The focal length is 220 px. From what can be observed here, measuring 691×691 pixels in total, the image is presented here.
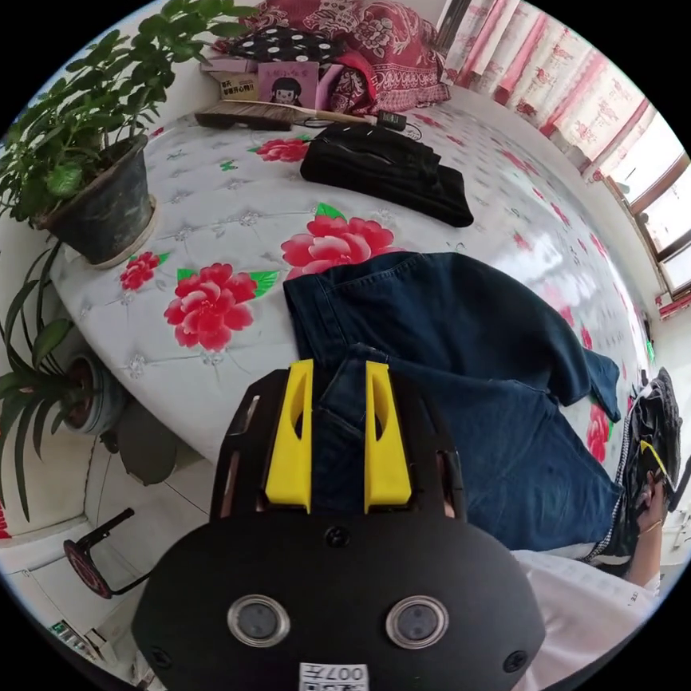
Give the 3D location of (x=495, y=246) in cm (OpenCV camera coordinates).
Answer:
(36.5, -24.7, 44.9)

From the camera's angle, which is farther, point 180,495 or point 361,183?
point 180,495

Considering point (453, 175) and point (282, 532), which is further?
point (453, 175)

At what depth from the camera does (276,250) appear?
332 millimetres

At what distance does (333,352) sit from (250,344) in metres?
0.110

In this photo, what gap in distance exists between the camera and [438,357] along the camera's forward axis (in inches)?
11.98

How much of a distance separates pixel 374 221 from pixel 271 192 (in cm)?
21.0

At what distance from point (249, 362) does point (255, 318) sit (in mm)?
62

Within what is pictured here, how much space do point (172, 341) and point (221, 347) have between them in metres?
0.078

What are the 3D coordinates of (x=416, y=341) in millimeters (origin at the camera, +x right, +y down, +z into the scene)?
(99, -7, 303)

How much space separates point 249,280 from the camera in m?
0.310

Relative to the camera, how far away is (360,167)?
37.8 cm

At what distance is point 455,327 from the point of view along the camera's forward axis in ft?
1.071

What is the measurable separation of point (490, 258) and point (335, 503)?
21.45 inches

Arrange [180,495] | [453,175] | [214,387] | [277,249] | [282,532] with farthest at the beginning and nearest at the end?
[180,495] → [453,175] → [277,249] → [214,387] → [282,532]

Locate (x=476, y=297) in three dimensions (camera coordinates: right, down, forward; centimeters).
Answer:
(21.7, -8.3, 33.3)

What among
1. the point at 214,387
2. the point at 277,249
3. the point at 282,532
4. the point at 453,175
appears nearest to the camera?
the point at 282,532

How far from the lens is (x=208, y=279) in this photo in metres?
0.300

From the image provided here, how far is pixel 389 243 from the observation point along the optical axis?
1.221 ft

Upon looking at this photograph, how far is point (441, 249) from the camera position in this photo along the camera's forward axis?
0.397 m

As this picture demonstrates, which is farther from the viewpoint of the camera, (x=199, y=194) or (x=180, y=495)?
(x=180, y=495)

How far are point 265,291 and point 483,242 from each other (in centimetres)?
48.4

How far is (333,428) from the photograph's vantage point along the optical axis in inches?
8.08
